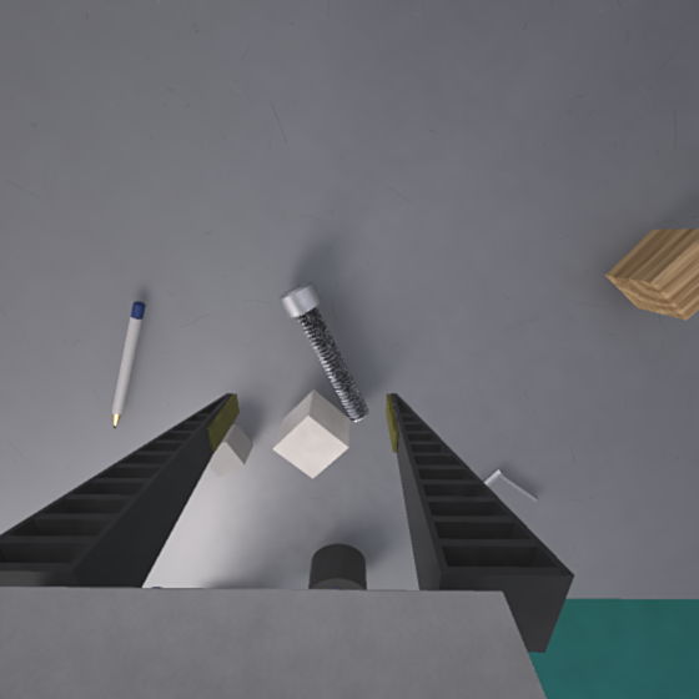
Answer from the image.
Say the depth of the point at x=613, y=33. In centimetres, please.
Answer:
16.5 cm
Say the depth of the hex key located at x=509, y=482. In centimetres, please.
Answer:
26.2 cm
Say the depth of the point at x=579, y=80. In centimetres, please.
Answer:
17.2 cm
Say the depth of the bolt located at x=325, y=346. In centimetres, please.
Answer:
20.6 cm
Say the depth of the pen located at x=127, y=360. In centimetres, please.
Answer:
22.0 cm
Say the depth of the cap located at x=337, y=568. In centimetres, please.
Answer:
27.1 cm
